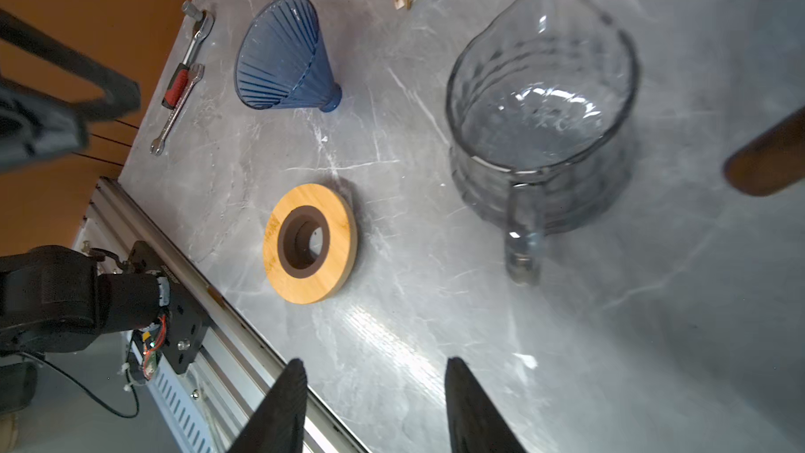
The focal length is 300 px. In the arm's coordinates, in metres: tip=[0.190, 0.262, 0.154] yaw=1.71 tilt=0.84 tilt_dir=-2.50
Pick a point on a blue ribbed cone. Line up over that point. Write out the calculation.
Blue ribbed cone: at (282, 55)
Going straight down, the gripper lands at: (469, 320)
Error right in the image ≈ -0.139 m
Error up in the image ≈ 0.216 m
Image right, in the arm's axes = (cos(yaw), sin(yaw)) = (cos(1.71), sin(1.71)) = (-0.139, 0.990)
Image up, in the arm's axes = (-sin(yaw), cos(yaw)) = (-0.990, -0.139)
Move = error right × image right + error up × image up = -0.139 × (-0.139, 0.990) + 0.216 × (-0.990, -0.139) = (-0.195, -0.168) m
Goal = tip + move = (0.190, 0.262) + (-0.195, -0.168) = (-0.005, 0.094) m
Length of the move = √((-0.195)² + (-0.168)²) = 0.257 m
Lined up before moving (within 0.02 m)? 0.257 ≥ 0.02, so no
